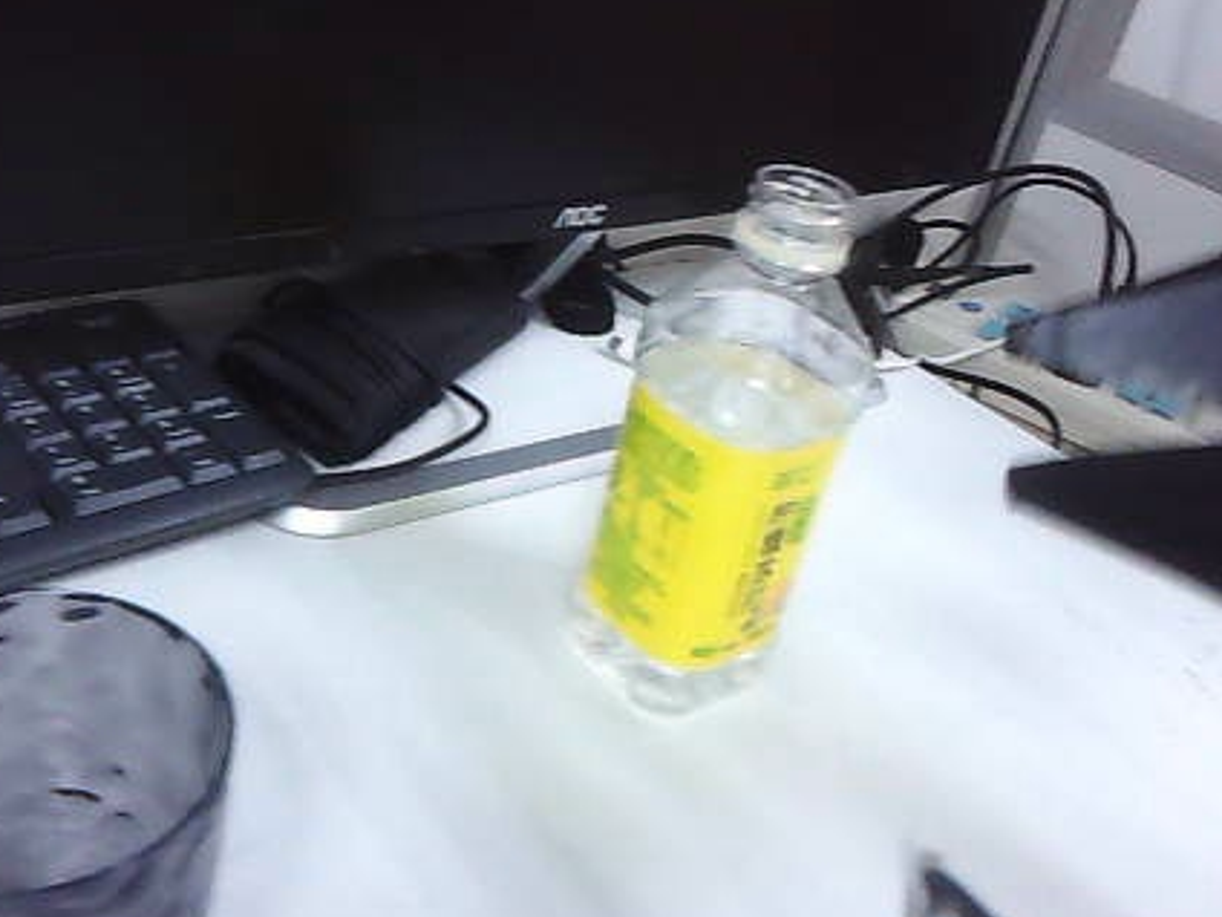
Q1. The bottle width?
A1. around 59 mm

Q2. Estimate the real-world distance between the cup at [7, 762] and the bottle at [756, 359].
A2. around 205 mm

